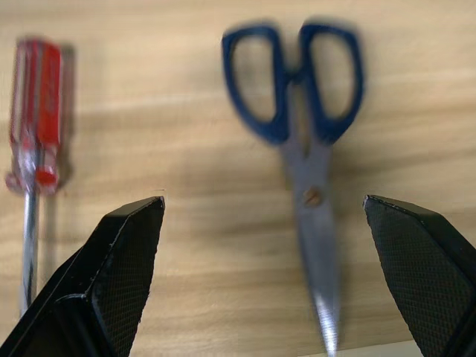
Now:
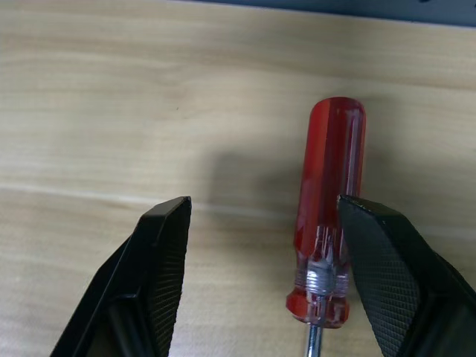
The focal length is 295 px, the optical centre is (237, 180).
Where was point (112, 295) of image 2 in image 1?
on the gripper
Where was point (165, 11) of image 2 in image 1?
out of view
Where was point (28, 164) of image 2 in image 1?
out of view
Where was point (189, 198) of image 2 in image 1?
on the gripper
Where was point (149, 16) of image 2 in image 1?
out of view
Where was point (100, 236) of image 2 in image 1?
out of view
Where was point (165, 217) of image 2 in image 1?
on the gripper
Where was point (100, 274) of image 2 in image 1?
on the gripper
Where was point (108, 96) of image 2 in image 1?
out of view
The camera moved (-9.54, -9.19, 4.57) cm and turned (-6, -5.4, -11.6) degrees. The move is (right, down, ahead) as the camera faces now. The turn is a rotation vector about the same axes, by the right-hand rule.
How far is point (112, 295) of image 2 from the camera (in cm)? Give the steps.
Same point in image 1: it moves with the camera, so can't triangulate
Depth by eye ≈ 6.1 cm
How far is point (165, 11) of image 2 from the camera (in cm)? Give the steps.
Same point in image 1: out of view, so can't triangulate
Depth by eye ≈ 14.8 cm
